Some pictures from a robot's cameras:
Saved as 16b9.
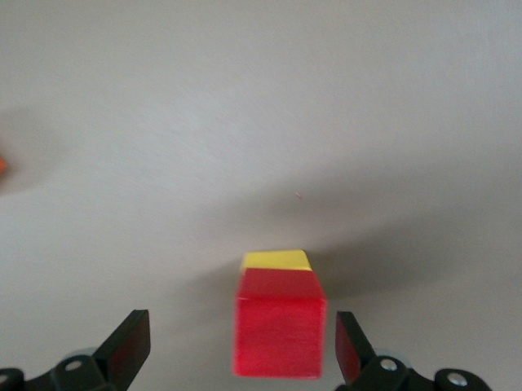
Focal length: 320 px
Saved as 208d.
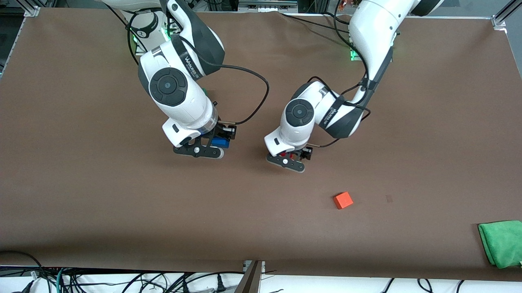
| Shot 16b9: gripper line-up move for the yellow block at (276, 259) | right 2.1 centimeters, up 0.8 centimeters |
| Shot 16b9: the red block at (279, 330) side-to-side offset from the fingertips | right 1.9 centimeters |
